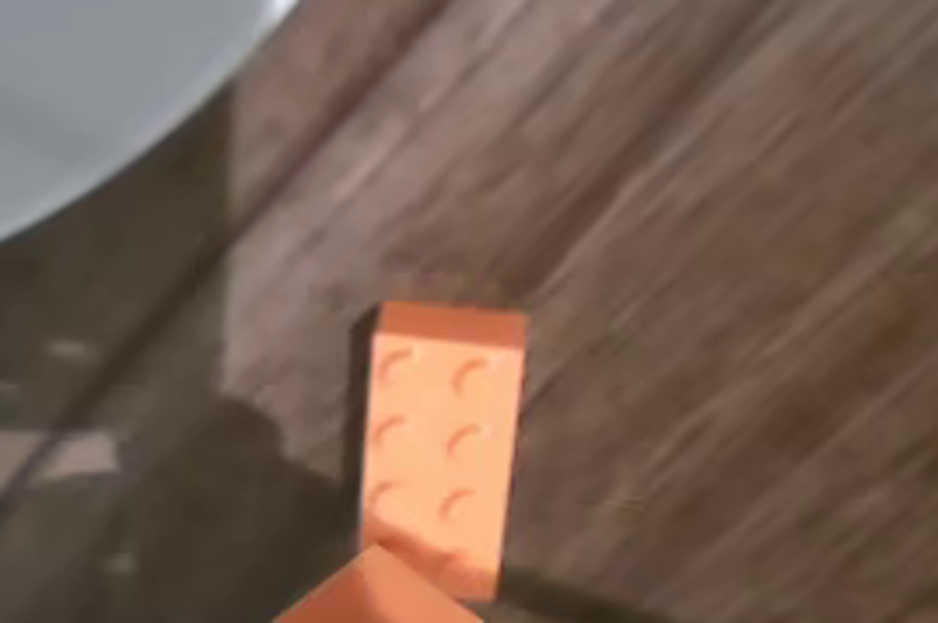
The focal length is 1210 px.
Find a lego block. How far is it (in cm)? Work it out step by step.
Pixel: (446, 365)
Edge pixels: (366, 443), (513, 456)
Size in the image = sqrt((513 - 366)**2 + (456 - 443)**2) = 148 px
Physical size ~ 1.6 cm
Depth = focal length * physical size / size in the image = 1210 * 1.6 / 148 = 13.1 cm
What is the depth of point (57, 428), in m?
0.167
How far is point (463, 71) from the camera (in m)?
0.143
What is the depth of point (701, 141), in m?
0.142
